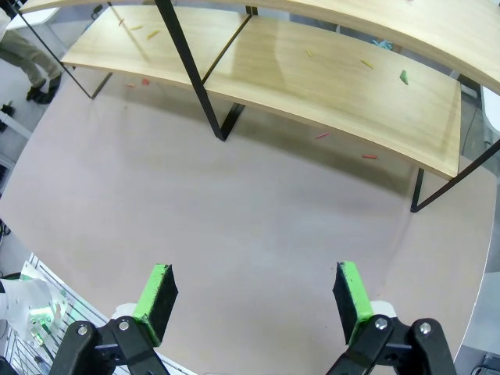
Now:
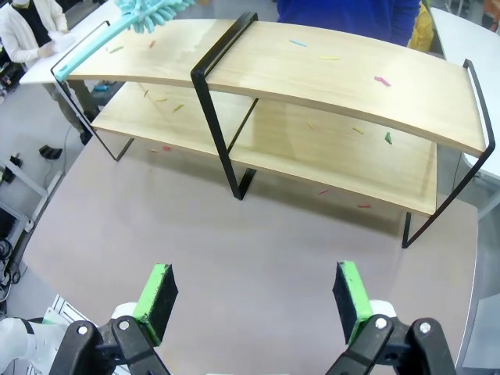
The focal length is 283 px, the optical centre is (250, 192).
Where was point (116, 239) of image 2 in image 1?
[85, 185]
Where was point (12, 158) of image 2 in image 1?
[4, 107]
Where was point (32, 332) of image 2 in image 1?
[3, 291]
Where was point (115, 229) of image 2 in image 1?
[85, 174]
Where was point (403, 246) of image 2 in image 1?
[412, 210]
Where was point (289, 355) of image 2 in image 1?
[269, 328]
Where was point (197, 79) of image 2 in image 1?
out of view
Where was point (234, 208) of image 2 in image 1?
[218, 152]
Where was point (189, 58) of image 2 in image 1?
out of view
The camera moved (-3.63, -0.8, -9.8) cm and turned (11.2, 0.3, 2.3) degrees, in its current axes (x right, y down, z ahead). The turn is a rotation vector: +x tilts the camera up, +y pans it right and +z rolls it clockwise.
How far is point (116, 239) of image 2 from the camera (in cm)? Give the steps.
Match in image 1: (85, 185)
Lens distortion: too large to triangulate
Estimated depth ~ 65.7 cm
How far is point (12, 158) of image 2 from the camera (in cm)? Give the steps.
Match in image 1: (4, 107)
Lens distortion: too large to triangulate
Estimated depth ~ 205.2 cm
